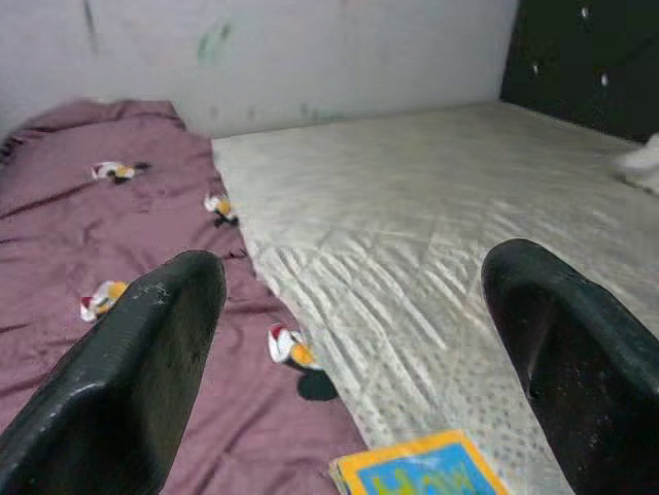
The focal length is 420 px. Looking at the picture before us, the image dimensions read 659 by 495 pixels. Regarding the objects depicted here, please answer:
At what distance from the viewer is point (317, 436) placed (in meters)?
0.438

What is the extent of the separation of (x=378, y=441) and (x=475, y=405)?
0.420 feet

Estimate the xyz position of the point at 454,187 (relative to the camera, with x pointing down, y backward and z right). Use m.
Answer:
(-0.144, -1.009, 0.296)

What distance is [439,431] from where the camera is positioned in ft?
1.554

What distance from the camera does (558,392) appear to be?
0.241 ft

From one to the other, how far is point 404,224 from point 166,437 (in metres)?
0.807

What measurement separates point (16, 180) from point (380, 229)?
0.783 metres

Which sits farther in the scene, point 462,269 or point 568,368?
point 462,269

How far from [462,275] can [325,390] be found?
33.8 cm

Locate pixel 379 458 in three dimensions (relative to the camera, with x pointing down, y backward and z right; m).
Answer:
(0.211, -0.418, 0.048)

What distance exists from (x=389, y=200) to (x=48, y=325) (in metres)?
0.672

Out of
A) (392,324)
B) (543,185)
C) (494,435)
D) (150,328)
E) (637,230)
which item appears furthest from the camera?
(543,185)

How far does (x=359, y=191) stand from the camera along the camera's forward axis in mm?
985

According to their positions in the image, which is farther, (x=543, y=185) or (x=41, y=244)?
(x=543, y=185)

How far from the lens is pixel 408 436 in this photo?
46.8 centimetres

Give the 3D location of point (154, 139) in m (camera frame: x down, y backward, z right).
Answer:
(-0.275, -1.074, -0.454)

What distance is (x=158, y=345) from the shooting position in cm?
6.6

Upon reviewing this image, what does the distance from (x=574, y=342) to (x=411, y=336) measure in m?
0.542

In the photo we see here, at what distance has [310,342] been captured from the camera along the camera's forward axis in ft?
1.921

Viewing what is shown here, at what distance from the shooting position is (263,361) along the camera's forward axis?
1.724 feet

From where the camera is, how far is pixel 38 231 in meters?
0.781

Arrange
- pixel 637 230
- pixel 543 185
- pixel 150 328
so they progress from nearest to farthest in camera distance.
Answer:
pixel 150 328, pixel 637 230, pixel 543 185
